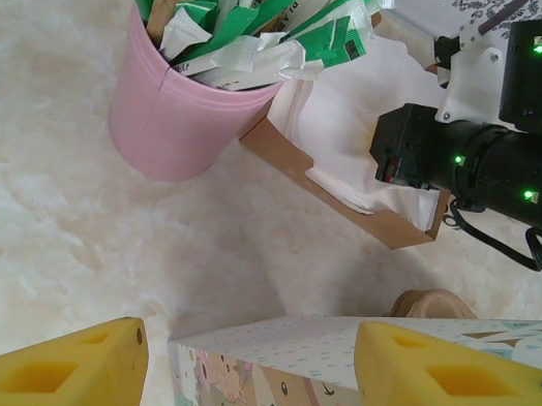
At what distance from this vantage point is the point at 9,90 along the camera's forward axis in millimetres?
315

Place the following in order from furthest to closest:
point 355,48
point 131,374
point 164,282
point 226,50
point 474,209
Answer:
1. point 164,282
2. point 474,209
3. point 355,48
4. point 226,50
5. point 131,374

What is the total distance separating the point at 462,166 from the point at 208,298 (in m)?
0.223

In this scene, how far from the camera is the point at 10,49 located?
32.3 centimetres

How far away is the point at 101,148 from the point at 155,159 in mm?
59

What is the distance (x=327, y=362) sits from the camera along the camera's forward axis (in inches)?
6.13

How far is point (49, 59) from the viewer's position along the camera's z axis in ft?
1.102

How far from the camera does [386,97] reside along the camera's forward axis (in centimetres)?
43.6

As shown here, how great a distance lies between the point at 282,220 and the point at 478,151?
0.181 m

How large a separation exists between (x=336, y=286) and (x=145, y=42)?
0.946ft

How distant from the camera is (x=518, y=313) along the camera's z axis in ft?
1.674

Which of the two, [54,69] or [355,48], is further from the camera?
[54,69]

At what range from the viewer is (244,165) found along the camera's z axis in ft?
1.294

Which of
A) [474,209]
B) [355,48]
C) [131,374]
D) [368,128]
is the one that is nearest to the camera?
[131,374]

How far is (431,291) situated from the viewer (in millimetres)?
365

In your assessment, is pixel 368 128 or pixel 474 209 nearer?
pixel 474 209

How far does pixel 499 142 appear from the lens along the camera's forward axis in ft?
0.905

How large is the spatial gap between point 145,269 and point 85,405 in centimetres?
27.9

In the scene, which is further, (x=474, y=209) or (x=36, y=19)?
(x=36, y=19)

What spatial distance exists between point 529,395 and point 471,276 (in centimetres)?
47.4

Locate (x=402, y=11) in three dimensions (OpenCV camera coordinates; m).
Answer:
(0.188, -0.273, 0.580)

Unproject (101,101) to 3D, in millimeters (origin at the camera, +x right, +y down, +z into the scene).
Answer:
(-149, -89, 347)

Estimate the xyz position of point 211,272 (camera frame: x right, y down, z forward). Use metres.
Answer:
(-0.052, 0.060, 0.353)
